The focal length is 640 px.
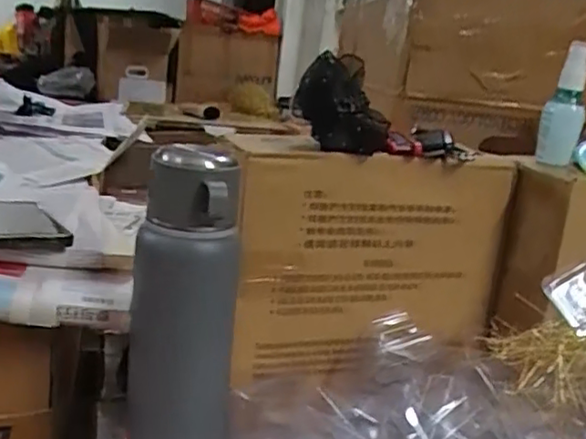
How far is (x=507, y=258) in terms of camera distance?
0.660 metres

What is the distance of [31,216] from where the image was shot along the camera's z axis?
0.688m

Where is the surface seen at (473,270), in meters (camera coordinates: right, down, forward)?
(0.188, 0.053, 0.664)

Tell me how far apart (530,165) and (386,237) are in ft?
0.558

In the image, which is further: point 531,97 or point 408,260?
point 531,97

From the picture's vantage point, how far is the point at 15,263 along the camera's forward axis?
1.817 feet

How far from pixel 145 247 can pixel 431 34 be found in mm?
517

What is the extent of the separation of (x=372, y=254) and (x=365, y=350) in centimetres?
10.1

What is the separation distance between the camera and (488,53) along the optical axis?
84.5cm

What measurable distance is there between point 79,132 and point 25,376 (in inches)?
34.77

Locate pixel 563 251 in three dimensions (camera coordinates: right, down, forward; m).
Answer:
(0.257, 0.031, 0.604)

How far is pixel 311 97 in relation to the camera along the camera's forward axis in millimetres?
600

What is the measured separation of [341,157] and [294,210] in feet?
0.213

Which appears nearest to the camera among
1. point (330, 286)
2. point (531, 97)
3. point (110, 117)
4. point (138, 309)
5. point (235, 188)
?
point (235, 188)

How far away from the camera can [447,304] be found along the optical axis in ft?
2.195

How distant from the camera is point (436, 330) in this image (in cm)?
66.4

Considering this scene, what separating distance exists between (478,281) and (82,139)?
98.8cm

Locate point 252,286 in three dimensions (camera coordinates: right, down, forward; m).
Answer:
(-0.037, 0.062, 0.590)

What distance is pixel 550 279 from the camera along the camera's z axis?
58.4 centimetres

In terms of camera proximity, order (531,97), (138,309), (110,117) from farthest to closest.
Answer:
(110,117)
(531,97)
(138,309)

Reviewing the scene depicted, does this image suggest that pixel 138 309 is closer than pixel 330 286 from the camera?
Yes

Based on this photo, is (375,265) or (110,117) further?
(110,117)

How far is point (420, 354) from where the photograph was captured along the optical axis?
64.6cm
